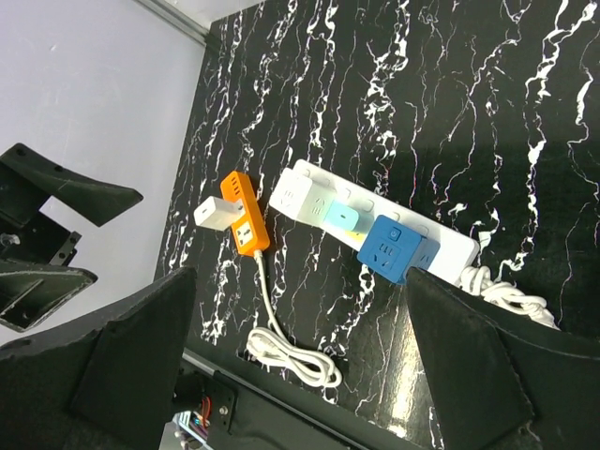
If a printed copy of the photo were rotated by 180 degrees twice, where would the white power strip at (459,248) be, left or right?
right
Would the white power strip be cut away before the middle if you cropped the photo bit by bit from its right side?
yes
